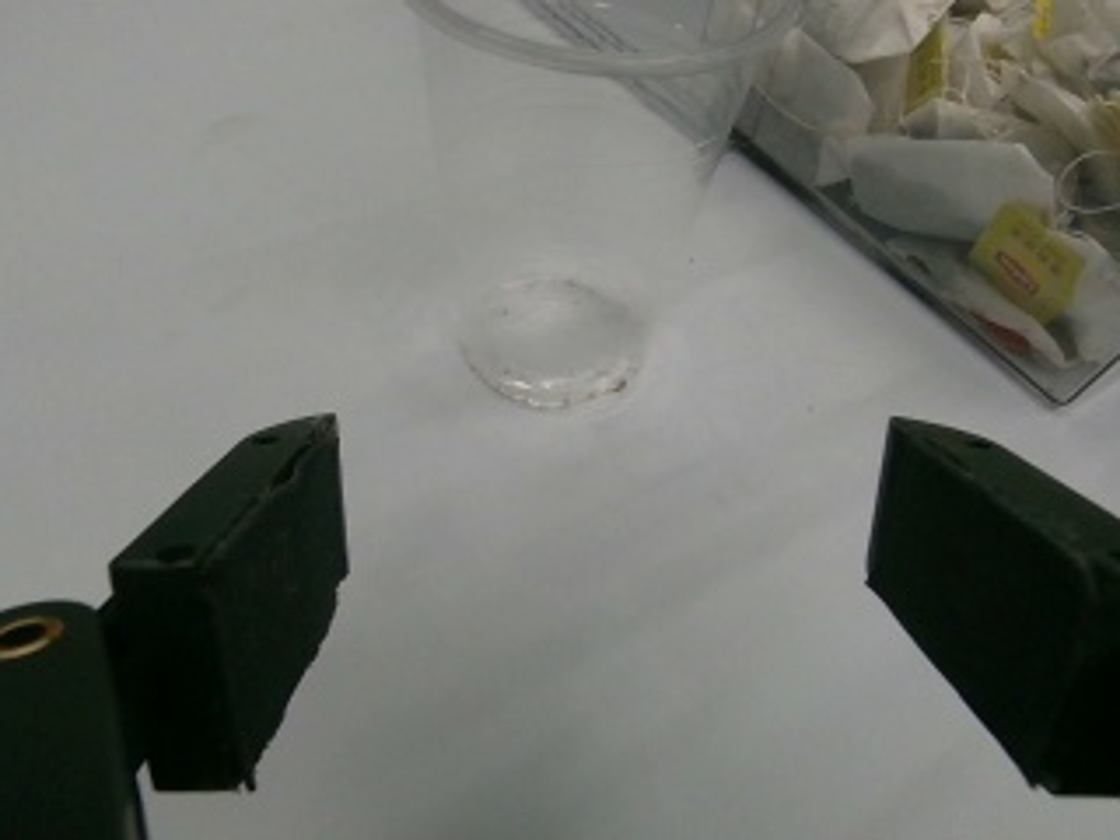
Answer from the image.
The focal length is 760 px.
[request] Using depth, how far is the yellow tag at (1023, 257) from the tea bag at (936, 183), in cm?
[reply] The distance is about 3.0 cm.
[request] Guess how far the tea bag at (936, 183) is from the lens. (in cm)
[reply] The camera is 20.6 cm from the tea bag at (936, 183).
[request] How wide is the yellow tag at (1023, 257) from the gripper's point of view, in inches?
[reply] Approximately 0.7 in.
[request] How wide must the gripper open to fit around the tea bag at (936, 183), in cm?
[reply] It's about 2.5 cm across.
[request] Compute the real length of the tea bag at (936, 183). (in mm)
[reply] Somewhere around 55 mm.
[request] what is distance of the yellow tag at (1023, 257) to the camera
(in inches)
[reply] The yellow tag at (1023, 257) sits about 7.7 in away.
